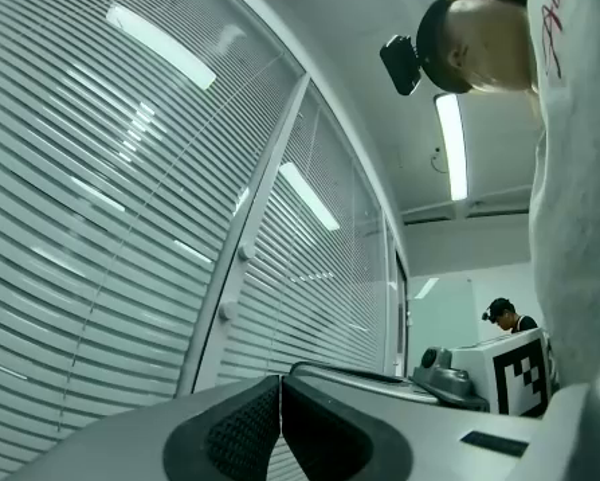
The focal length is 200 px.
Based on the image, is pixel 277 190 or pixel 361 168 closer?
pixel 277 190

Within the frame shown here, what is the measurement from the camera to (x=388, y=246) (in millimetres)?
1651

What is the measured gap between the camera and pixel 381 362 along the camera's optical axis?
1.02m

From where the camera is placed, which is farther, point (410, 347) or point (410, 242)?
point (410, 242)

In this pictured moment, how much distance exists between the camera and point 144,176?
27.0 centimetres

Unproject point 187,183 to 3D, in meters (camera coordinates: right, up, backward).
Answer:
(-0.199, 0.109, -0.335)

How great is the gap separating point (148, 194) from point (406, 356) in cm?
263.6

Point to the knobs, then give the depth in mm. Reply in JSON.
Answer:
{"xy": [243, 255], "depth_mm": 349}

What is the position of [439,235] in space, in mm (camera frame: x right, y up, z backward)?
(2245, 146, -3013)

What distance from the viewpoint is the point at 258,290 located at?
407mm

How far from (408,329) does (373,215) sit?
1.61 meters

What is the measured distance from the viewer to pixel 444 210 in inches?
121.32

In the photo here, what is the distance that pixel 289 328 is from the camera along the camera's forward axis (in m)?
0.46

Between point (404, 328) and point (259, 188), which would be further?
point (404, 328)

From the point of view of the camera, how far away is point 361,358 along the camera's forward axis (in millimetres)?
787

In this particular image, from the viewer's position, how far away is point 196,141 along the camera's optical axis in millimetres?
369

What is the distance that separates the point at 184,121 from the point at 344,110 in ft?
4.66

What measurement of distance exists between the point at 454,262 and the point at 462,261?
12.3cm
